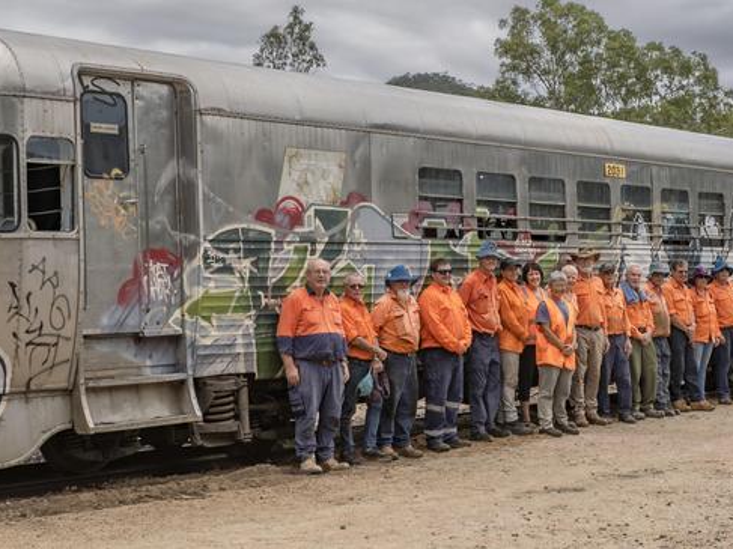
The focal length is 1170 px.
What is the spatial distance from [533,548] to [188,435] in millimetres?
3576

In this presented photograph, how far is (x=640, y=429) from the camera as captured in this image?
1239 cm

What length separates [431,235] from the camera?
1142cm

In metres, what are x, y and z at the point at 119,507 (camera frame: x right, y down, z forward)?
(-1.73, 1.63, 8.19)

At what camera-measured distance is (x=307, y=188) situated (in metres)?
10.2

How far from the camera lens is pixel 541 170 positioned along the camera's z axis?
12703mm

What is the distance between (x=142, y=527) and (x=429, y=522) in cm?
185

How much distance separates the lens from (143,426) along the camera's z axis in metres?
8.78

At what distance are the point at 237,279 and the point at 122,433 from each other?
1.55 metres

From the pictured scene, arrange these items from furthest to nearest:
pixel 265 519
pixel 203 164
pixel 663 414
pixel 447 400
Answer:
pixel 663 414, pixel 447 400, pixel 203 164, pixel 265 519

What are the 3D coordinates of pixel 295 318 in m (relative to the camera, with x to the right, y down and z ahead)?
(-0.58, 0.36, 9.60)

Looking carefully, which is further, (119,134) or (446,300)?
(446,300)

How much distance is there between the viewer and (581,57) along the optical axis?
39215mm

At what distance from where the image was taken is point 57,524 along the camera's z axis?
7613mm

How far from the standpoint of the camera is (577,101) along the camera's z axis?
3909cm

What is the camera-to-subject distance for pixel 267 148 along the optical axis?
32.4 feet

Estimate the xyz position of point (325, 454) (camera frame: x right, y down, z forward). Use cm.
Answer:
(-34, 153, 994)

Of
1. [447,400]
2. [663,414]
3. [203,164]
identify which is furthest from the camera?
[663,414]

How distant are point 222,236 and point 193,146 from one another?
0.76m

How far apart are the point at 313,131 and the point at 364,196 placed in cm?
82

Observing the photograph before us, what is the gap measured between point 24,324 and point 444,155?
4.80 m

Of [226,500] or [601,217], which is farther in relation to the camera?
[601,217]

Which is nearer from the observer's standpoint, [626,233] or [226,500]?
[226,500]
